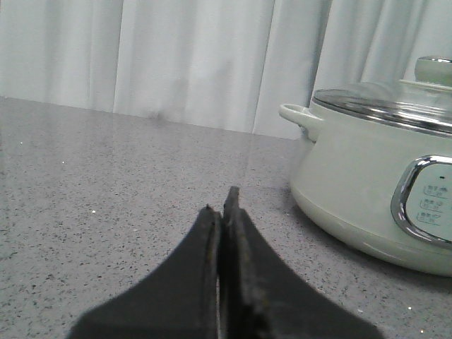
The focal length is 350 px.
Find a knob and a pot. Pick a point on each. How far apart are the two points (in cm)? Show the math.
Knob: at (435, 68), depth ≈ 35.2 cm
Pot: at (366, 191), depth ≈ 30.7 cm
Offset in the image plane ≈ 14.7 cm
Depth offset = 35.2 - 30.7 = 4.5 cm
Total distance = √(offset in the image plane² + depth offset²) = √(14.7² + 4.5²) = 15.4 cm
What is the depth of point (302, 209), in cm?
38.1
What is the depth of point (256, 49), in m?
0.74
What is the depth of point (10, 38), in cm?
73.4
